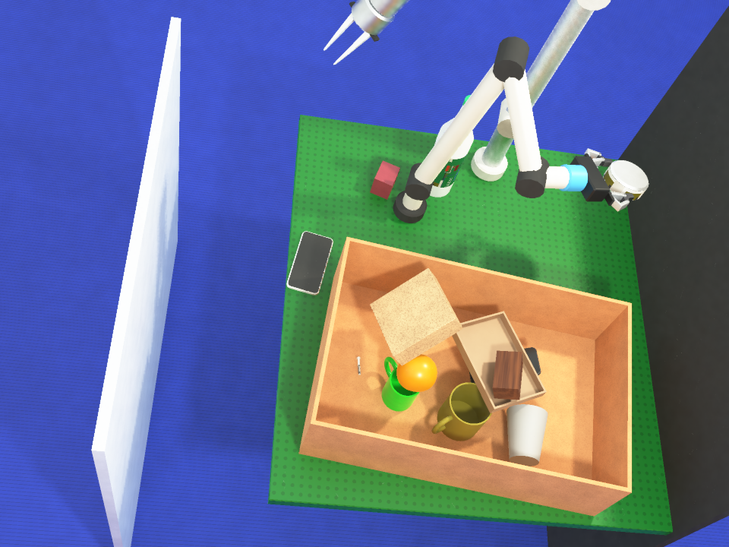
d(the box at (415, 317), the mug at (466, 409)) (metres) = 0.26
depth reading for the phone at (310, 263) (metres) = 1.94
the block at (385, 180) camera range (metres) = 2.03
